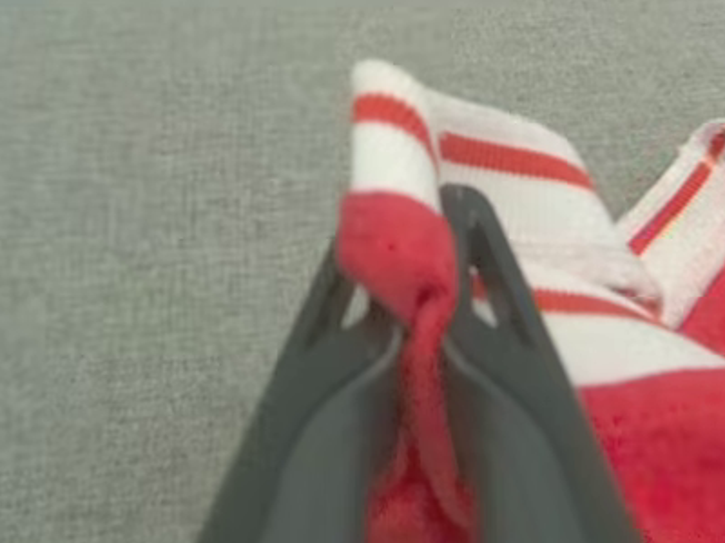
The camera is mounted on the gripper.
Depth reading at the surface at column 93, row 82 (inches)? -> Around 9.6 in.
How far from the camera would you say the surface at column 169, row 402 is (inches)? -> Around 6.8 in.
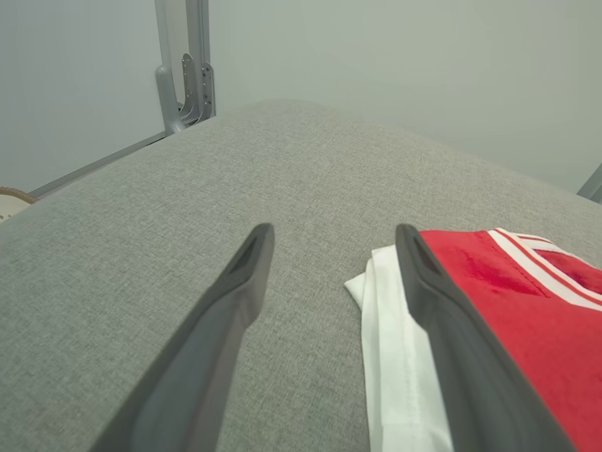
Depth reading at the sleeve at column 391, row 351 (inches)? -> Around 6.2 in.
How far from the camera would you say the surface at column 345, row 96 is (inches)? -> Around 28.5 in.
